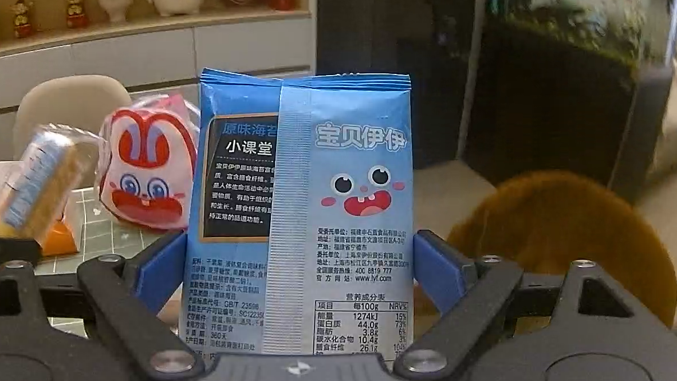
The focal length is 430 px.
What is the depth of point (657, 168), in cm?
191.7
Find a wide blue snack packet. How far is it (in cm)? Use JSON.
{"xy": [298, 255], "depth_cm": 12.5}
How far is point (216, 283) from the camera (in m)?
0.122
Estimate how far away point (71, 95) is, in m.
1.072
